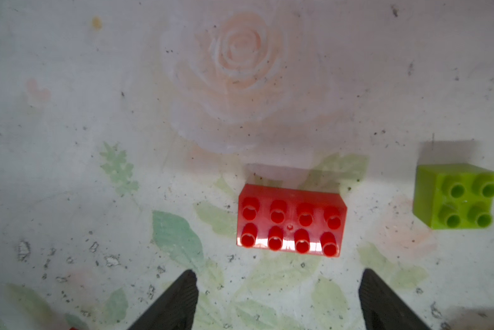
If the centre marker had to be moved to sit on the lime brick located at 455,196, should the marker go left or right?
=> right
After rotating the frame by 180°, which direction from the lime brick located at 455,196, right or left, would you look to find the long red brick located at 290,221?
=> right
